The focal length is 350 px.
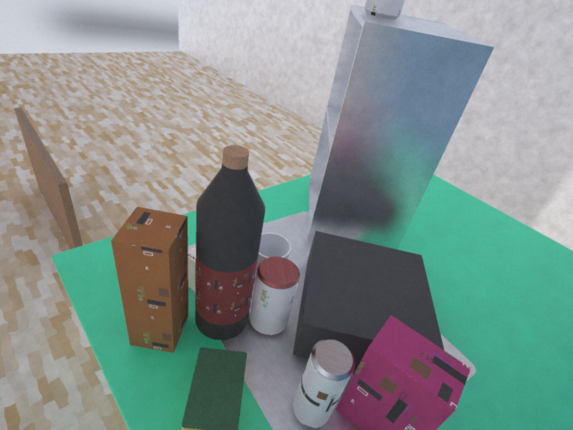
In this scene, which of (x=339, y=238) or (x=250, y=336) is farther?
(x=339, y=238)

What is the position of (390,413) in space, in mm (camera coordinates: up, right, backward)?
(-242, 127, -424)

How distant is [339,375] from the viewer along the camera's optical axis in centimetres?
39.4

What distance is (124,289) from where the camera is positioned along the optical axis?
0.447 m

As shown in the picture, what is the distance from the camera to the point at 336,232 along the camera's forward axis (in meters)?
0.764

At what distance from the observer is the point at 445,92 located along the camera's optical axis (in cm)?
57.6

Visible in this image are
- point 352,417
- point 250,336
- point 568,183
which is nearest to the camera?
point 352,417

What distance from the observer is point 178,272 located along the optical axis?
46.3cm

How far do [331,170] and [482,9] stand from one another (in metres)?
2.169

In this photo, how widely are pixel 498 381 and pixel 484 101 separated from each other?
2.194 metres

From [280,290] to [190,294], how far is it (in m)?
0.197

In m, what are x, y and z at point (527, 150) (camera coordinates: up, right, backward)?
(0.407, 1.513, -2.187)

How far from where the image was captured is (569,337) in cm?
68.0

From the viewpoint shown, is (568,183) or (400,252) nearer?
(400,252)

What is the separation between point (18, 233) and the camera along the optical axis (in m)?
1.673

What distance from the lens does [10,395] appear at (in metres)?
1.124

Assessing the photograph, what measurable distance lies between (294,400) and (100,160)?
227.4 centimetres
